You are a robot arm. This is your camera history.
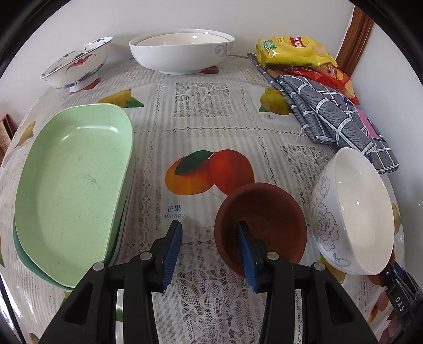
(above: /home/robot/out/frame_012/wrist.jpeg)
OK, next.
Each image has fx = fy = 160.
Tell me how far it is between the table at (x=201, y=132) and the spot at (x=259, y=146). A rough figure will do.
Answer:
The direct distance between the table at (x=201, y=132) and the spot at (x=259, y=146) works out to 7 cm.
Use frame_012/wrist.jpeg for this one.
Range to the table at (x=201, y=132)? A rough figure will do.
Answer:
Relative to the camera, the table at (x=201, y=132) sits at a depth of 18 cm.
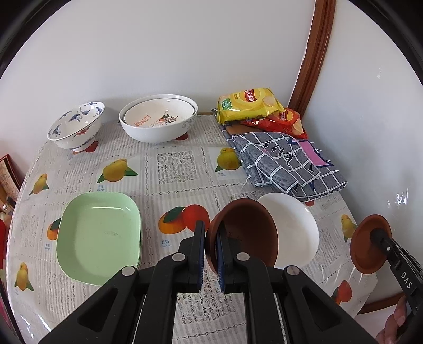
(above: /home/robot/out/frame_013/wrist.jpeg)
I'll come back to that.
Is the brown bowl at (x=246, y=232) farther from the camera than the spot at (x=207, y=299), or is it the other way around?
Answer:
Between the brown bowl at (x=246, y=232) and the spot at (x=207, y=299), the greater distance from the camera belongs to the spot at (x=207, y=299).
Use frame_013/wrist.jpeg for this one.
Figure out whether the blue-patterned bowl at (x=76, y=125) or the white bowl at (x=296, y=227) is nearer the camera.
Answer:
The nearer to the camera, of the white bowl at (x=296, y=227) and the blue-patterned bowl at (x=76, y=125), is the white bowl.
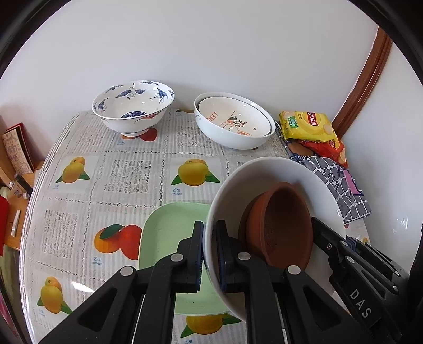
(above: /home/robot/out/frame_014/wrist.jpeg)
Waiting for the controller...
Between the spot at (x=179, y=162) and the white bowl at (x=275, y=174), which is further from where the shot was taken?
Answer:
Between the white bowl at (x=275, y=174) and the spot at (x=179, y=162), the object deeper in the scene is the spot at (x=179, y=162).
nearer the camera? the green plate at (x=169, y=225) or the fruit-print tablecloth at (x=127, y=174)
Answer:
Measured from the camera, the closer of the green plate at (x=169, y=225) and the fruit-print tablecloth at (x=127, y=174) is the green plate.
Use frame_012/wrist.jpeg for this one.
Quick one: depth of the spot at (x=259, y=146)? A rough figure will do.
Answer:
Measured from the camera, the spot at (x=259, y=146) is 18 cm away.
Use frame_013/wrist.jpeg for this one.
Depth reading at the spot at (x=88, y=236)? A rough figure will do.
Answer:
By my estimate, the spot at (x=88, y=236) is 20 cm from the camera.
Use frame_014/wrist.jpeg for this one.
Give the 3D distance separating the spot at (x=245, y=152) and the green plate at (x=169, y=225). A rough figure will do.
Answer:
Between the spot at (x=245, y=152) and the green plate at (x=169, y=225), the distance is 24 cm.
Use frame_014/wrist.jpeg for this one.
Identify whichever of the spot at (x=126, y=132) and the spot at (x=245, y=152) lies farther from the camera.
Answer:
For the spot at (x=126, y=132) versus the spot at (x=245, y=152), the deeper object is the spot at (x=245, y=152).
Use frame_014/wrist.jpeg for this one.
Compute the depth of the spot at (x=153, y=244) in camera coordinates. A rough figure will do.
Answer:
The distance between the lens and the spot at (x=153, y=244) is 19 cm.
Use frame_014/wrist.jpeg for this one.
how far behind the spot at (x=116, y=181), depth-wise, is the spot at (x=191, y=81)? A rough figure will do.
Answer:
With the spot at (x=116, y=181) set to zero depth, the spot at (x=191, y=81) sits at 12 cm.
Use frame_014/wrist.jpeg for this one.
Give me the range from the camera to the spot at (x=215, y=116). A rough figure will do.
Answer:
In camera coordinates, the spot at (x=215, y=116) has a depth of 41 cm.
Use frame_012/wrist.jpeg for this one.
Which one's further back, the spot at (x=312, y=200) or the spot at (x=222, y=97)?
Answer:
Of the spot at (x=312, y=200) and the spot at (x=222, y=97), the one farther from the camera is the spot at (x=222, y=97).
